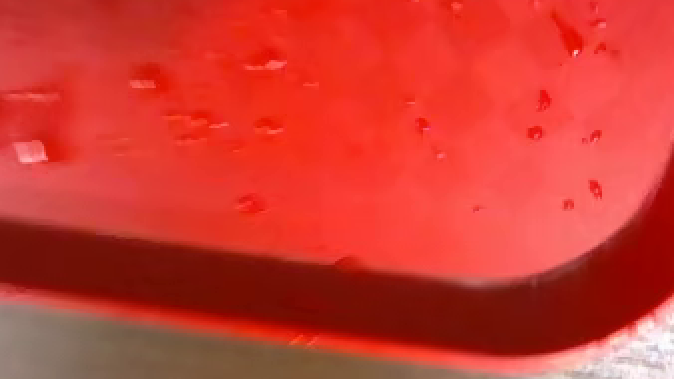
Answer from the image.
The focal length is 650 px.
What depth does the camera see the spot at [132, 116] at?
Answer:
16.1 cm
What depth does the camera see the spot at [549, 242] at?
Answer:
16.1 cm
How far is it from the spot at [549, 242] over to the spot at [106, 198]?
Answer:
11.5 cm
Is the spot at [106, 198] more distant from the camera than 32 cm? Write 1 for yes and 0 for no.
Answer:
0
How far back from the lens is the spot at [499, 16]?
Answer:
14.1 cm
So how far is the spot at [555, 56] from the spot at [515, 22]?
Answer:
1.2 cm
